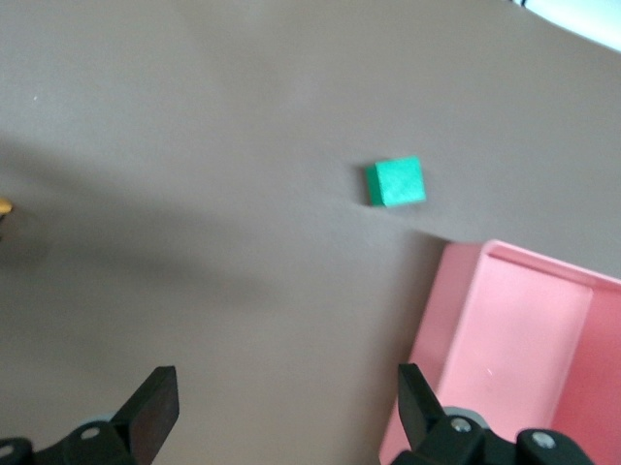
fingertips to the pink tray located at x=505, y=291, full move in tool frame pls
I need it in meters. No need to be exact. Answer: Right by 0.26 meters, down by 0.05 meters and forward by 0.32 meters
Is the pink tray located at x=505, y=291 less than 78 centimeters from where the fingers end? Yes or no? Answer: Yes
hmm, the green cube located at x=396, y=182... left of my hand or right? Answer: Right
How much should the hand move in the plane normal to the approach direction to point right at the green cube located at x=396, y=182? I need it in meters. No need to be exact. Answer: Right by 0.10 meters and up by 0.09 meters
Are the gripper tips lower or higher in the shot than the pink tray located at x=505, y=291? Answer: Lower
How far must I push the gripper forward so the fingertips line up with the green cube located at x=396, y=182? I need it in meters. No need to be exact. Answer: ~0.26 meters
